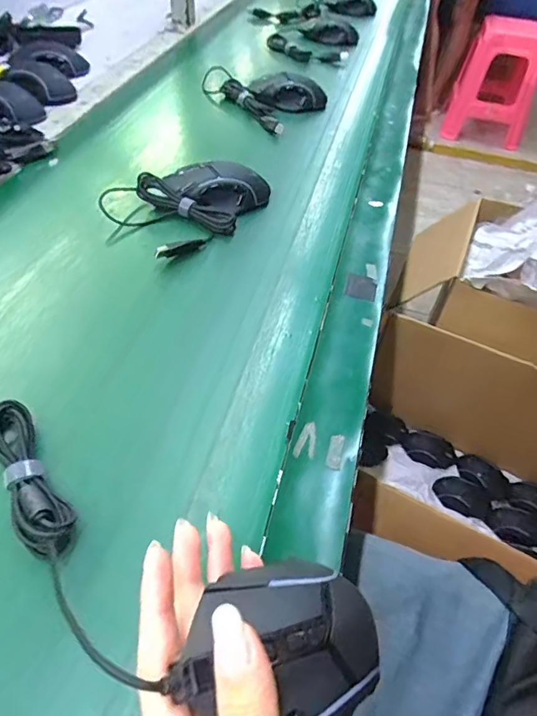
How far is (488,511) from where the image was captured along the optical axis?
1008mm

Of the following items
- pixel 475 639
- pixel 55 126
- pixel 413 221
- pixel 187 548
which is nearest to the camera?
pixel 187 548

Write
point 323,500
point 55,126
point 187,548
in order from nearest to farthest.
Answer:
point 187,548 → point 323,500 → point 55,126

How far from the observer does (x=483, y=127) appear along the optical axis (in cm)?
224.5

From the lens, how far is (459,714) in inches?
14.54

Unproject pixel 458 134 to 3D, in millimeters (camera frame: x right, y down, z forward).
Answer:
(907, -1067, 2325)

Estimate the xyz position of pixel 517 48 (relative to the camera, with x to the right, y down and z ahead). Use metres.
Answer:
(1.014, -1.259, 1.982)

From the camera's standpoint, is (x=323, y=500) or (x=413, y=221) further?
(x=413, y=221)

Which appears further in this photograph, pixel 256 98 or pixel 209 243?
pixel 256 98

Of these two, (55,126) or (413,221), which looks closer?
(55,126)

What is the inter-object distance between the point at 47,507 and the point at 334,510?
0.177 metres

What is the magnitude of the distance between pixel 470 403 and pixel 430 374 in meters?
0.105

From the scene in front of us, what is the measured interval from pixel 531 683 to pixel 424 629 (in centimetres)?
9.3

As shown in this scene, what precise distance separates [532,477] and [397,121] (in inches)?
30.78

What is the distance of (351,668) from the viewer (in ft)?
0.688

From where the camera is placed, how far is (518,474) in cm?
105.9

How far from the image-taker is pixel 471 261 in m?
1.136

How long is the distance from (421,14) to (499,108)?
4.557ft

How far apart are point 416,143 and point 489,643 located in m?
2.227

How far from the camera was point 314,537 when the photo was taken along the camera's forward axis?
30.7 centimetres

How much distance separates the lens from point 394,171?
61.6cm

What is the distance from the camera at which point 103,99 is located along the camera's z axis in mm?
739

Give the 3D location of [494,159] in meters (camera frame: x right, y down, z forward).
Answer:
(1.059, -0.934, 2.288)
